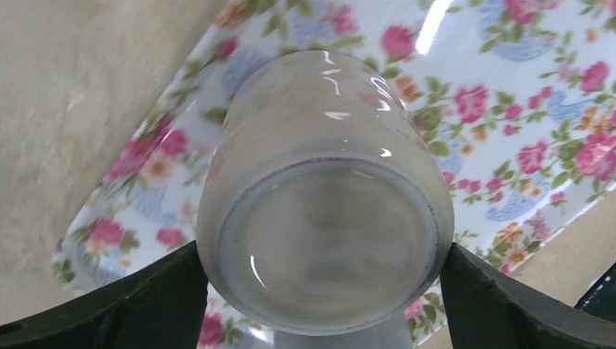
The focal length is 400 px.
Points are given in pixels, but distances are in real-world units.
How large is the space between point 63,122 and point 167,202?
0.057 meters

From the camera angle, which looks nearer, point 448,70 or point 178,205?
point 448,70

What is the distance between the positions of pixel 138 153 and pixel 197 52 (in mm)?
57

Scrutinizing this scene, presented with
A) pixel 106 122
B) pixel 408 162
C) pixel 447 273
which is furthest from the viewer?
pixel 106 122

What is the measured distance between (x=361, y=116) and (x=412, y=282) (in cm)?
5.5

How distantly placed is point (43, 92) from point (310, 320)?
15.3 centimetres

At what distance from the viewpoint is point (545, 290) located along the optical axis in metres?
0.268

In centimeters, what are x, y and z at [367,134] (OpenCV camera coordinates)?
(1.6, -1.0, 10.6)

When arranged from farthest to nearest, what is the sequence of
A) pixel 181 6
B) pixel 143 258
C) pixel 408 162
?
pixel 143 258 → pixel 181 6 → pixel 408 162

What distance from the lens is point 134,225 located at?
8.53 inches

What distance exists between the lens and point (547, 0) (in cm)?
17.2

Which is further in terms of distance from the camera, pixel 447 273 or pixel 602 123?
pixel 602 123

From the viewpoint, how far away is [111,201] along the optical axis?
205 millimetres

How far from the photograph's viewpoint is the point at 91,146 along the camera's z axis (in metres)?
0.199

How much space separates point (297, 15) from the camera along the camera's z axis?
0.172m

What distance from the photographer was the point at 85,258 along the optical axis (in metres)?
0.222

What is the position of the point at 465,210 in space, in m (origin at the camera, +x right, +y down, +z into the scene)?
(0.091, 0.021, 0.224)

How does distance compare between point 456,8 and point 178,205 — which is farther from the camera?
point 178,205

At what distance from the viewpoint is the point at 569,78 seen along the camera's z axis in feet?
0.625

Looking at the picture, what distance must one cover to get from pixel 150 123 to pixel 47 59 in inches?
1.98

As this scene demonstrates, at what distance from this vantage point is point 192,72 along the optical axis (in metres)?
0.171

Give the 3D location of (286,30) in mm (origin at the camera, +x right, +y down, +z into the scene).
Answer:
(-9, -62, 175)

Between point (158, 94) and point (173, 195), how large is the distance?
51 mm
